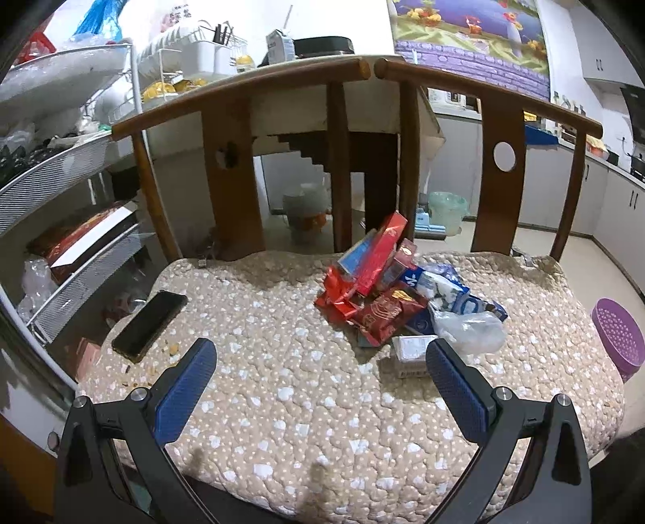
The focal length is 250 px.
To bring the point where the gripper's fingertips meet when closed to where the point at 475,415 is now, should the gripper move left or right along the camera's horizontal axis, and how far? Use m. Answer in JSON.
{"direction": "right", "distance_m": 0.050}

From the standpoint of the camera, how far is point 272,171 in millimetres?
1628

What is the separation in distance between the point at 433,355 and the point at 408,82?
34.3cm

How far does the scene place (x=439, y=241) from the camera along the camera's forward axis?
4.381ft

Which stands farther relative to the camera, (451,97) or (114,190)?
(451,97)

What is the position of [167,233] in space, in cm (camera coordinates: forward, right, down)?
(44.0, -31.8, -7.2)

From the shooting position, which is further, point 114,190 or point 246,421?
point 114,190

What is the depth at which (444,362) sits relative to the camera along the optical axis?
0.088 metres

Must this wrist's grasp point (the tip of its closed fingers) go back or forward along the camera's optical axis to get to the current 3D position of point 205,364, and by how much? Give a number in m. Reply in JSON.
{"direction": "back", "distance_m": 0.038}

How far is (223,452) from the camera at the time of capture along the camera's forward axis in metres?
0.180

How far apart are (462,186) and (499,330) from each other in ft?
5.183

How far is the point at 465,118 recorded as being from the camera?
3.728 feet

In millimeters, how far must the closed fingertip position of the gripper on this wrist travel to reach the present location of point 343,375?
156

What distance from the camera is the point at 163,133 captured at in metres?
0.385

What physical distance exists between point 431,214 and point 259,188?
1.158m

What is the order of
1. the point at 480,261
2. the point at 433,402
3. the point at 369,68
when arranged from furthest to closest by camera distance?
1. the point at 480,261
2. the point at 369,68
3. the point at 433,402

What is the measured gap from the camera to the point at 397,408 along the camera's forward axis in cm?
21.4

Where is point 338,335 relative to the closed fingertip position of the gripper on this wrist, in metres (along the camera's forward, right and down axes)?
(0.178, 0.022, 0.053)

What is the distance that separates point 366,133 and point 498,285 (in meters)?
0.351

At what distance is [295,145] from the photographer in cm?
38.5

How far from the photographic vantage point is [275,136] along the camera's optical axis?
380 mm

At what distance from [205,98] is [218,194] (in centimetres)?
17.7

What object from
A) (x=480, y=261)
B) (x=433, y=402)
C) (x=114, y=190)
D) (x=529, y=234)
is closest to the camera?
(x=433, y=402)

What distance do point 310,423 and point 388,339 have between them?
14.3 centimetres

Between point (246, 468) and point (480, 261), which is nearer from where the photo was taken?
point (246, 468)

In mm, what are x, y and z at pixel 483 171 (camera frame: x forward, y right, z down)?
(323, 271, -160)

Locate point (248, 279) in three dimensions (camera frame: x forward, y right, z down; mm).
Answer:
(440, -132, 22)
